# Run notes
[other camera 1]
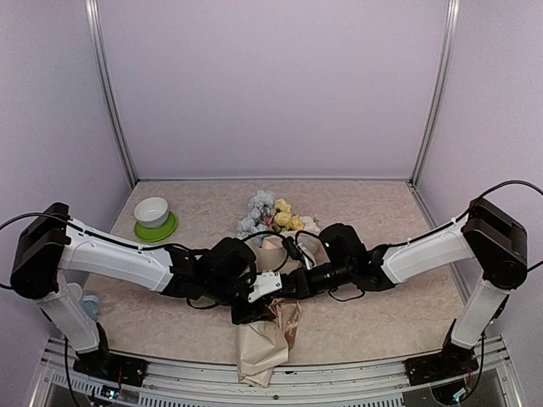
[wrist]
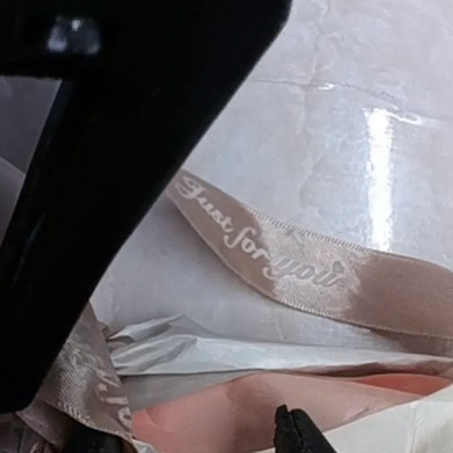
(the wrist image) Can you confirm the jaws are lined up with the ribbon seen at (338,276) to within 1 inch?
no
